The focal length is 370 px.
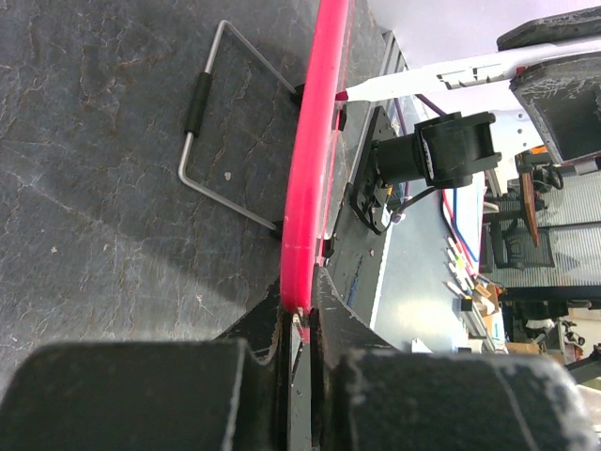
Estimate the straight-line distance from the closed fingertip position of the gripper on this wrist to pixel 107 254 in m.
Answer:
0.127

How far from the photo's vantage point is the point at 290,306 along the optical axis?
0.318 ft

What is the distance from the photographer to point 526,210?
3.251 meters

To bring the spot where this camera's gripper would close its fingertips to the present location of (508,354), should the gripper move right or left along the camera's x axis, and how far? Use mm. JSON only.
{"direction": "right", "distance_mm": 21}

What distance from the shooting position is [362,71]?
1.780ft

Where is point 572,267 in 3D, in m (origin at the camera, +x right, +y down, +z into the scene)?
(2.732, 0.420, 3.742)

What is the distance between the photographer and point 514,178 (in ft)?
4.525

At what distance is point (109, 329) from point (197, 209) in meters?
0.098

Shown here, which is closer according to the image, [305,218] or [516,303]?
[305,218]

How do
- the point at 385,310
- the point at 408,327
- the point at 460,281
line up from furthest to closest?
1. the point at 460,281
2. the point at 408,327
3. the point at 385,310

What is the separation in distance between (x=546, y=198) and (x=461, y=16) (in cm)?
418.5

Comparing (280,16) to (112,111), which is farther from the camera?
(280,16)

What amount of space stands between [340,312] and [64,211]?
171 millimetres

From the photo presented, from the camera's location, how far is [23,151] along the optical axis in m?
0.181

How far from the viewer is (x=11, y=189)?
17.6 centimetres

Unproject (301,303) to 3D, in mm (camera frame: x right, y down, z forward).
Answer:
(-1, 20, 97)

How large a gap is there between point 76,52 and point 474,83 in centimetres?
21.2

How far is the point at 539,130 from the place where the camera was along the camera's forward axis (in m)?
0.162

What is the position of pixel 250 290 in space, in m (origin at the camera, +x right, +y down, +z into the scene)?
(-0.046, 0.052, 0.299)

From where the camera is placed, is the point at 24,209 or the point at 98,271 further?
the point at 98,271

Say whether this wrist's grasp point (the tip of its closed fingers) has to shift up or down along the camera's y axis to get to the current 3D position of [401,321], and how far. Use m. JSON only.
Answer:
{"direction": "down", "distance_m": 0.121}

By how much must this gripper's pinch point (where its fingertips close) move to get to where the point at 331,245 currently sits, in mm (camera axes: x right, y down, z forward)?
(29, 1, 248)

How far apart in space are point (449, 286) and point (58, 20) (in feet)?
2.450

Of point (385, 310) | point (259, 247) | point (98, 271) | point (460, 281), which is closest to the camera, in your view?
point (98, 271)

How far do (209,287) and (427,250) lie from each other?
19.89 inches

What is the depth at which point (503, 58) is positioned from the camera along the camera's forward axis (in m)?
0.130

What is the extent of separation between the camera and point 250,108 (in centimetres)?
32.6
